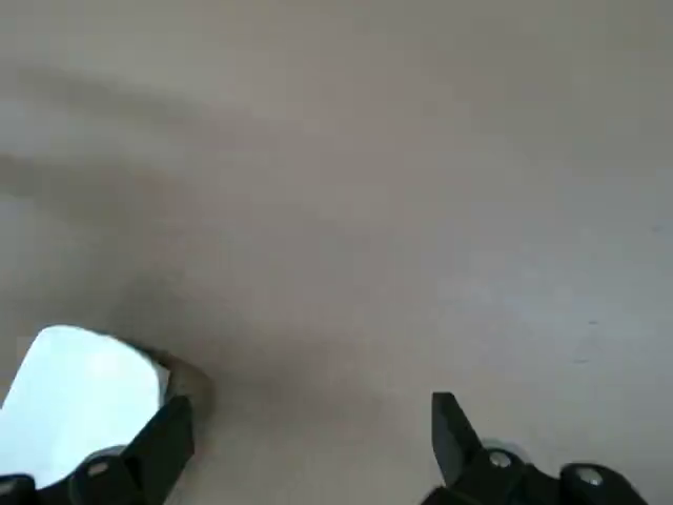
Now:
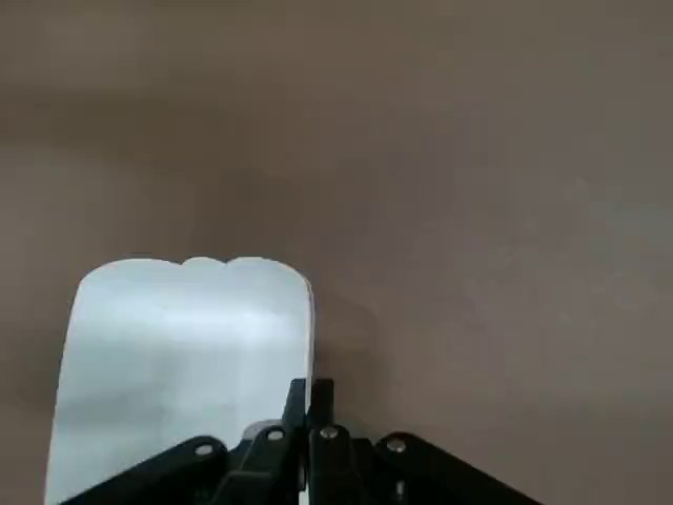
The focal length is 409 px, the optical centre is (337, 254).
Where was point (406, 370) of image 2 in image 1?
[240, 398]
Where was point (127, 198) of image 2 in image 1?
[100, 261]
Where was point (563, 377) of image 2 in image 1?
[326, 418]
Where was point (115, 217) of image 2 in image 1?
[91, 272]
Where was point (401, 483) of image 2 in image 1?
on the gripper
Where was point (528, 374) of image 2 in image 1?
[307, 412]
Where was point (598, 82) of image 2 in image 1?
[392, 240]
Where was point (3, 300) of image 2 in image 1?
[17, 312]
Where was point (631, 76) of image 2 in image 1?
[412, 239]
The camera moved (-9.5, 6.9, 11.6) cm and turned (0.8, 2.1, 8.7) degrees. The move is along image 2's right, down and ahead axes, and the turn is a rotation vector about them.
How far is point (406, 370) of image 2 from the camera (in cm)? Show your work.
Match in image 1: (240, 398)
Lens distortion: small
Without the rotation = (240, 398) rotated by (-0.8, -2.1, -8.7) degrees = (247, 420)
Disparity in x = 247 - 406 = -159 px
Pixels from centre = 247 - 337 = -90 px
Depth = (focal length × move right - pixels from centre × move ahead) / disparity = (409 × (-9.5) - (-90) × 11.6) / (-159) = (-3885.5 - (-1044)) / (-159) = -2841.5 / (-159) = 17.9 cm
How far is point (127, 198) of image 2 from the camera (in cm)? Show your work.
Match in image 1: (100, 261)
Lens distortion: small
Without the rotation = (100, 261) rotated by (-0.8, -2.1, -8.7) degrees = (84, 305)
Disparity in y = 305 - 198 = 107 px
Pixels from centre = 305 - 254 = 51 px
Depth = (focal length × move down - pixels from centre × move ahead) / disparity = (409 × 6.9 - 51 × 11.6) / 107 = (2822.1 - 591.6) / 107 = 2230.5 / 107 = 20.8 cm
